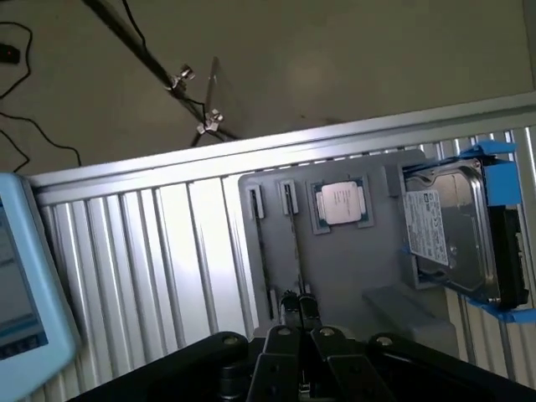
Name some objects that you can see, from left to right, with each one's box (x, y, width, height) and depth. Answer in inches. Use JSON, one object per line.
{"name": "light blue tablet device", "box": [0, 173, 80, 229], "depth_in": 12.9}
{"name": "black tripod stand", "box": [82, 0, 157, 147], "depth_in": 32.0}
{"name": "gray plastic tray", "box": [239, 150, 209, 188], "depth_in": 13.9}
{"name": "silver hard drive", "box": [404, 158, 122, 150], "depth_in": 9.2}
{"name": "blue drive bracket", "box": [404, 141, 132, 182], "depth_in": 8.0}

